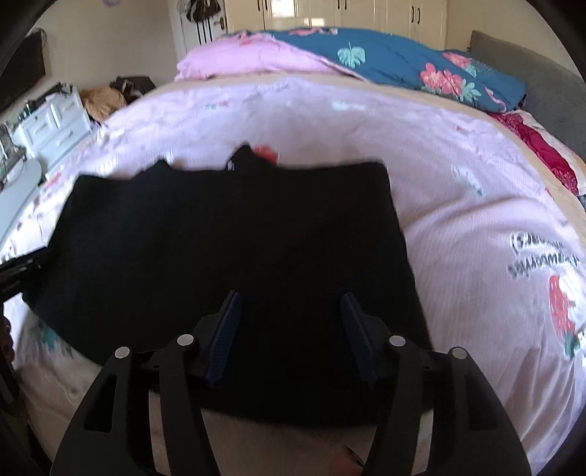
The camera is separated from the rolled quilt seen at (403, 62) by 56.0 centimeters.
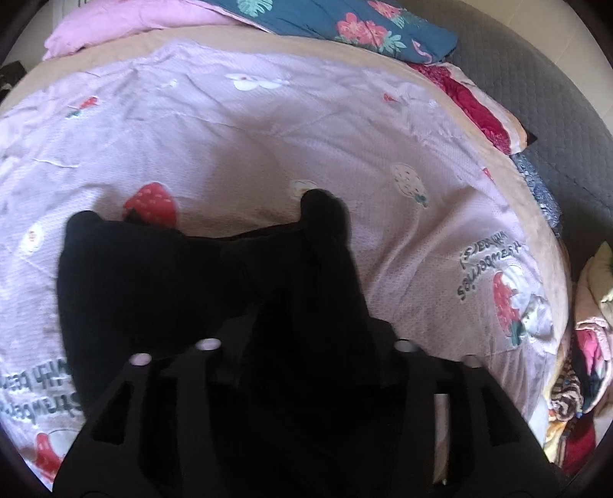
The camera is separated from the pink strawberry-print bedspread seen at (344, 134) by 27.8 centimeters.
